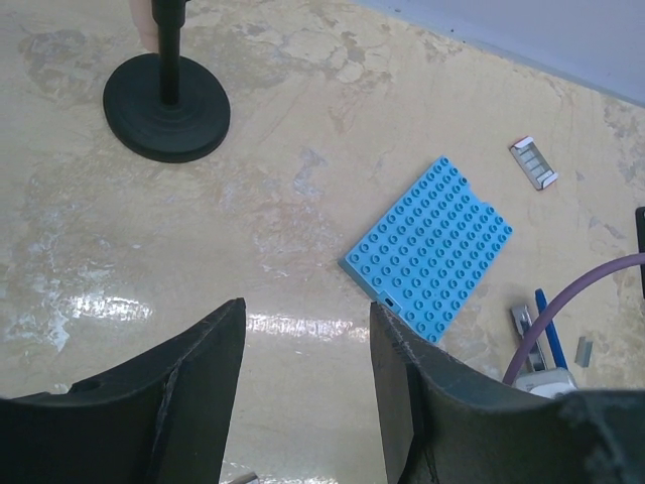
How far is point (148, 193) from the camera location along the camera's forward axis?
1.165ft

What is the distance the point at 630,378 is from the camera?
49.5cm

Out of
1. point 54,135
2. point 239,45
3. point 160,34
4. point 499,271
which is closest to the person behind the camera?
point 160,34

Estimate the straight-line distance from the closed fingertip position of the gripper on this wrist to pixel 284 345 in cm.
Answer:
22.3

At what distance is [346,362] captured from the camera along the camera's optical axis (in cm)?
37.4

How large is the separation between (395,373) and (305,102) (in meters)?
0.399

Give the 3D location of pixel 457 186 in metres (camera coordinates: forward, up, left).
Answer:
(0.458, 0.069, -0.150)

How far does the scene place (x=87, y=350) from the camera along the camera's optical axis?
0.999ft

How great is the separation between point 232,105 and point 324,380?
0.959 ft

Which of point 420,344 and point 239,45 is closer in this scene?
point 420,344

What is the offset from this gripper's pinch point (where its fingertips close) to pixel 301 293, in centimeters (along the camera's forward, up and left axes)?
(23.0, -2.2, 1.8)

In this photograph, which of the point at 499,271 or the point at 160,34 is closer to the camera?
the point at 160,34

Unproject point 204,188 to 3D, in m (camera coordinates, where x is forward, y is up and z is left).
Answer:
(0.374, 0.054, 0.119)

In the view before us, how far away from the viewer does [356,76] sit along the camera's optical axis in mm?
481

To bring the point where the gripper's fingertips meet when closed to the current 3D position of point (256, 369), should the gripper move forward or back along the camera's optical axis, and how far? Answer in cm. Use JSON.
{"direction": "forward", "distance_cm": 19.6}

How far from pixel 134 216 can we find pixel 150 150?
0.062 meters

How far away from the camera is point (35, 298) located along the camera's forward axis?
0.992 feet

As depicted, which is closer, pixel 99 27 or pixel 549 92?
pixel 99 27

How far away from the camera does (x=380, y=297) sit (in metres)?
0.390

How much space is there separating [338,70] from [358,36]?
6.8 centimetres

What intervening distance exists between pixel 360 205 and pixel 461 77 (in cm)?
27.2

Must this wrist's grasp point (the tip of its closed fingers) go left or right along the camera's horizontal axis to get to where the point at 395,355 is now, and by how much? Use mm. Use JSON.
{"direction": "right", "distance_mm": 25}

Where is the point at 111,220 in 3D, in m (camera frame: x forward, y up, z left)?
(0.338, 0.022, 0.188)

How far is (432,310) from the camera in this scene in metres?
0.401

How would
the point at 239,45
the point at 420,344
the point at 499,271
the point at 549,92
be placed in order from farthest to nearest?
1. the point at 549,92
2. the point at 499,271
3. the point at 239,45
4. the point at 420,344

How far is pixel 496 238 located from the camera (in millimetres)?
458

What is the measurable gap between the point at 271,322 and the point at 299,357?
4.1 centimetres
